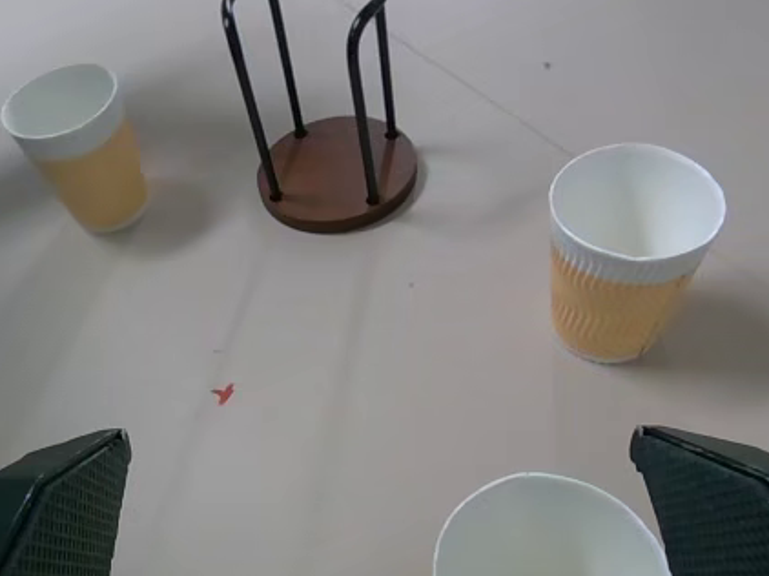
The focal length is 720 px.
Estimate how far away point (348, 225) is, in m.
0.43
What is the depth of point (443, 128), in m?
0.48
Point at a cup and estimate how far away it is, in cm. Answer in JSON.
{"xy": [636, 212], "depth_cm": 33.9}
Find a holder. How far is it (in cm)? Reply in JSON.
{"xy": [321, 185], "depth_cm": 45.4}
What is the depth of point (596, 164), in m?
0.33
